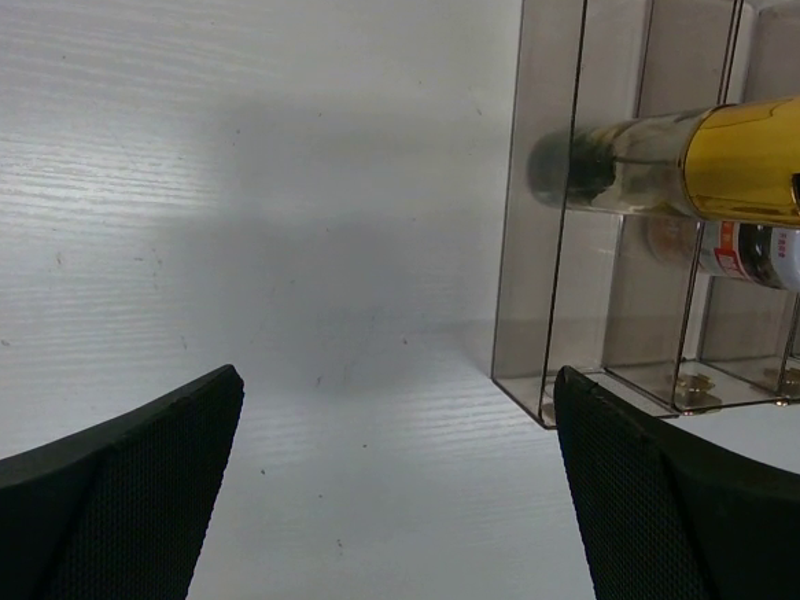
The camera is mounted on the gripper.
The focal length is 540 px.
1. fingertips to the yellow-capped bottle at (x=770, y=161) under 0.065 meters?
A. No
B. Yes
A. No
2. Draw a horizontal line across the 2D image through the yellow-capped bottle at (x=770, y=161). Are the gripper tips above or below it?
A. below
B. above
A. below
